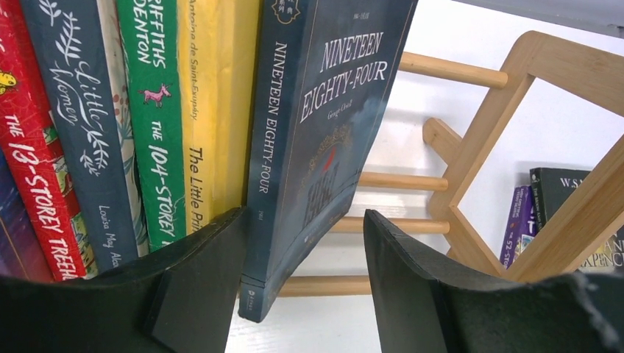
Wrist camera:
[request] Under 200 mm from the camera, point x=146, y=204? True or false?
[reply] True.
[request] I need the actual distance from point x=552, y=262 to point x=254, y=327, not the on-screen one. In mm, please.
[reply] About 256 mm.
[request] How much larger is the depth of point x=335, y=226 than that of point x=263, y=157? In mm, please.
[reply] About 163 mm.
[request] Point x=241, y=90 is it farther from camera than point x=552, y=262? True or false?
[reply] False.
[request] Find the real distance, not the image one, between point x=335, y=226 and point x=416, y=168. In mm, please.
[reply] About 147 mm.
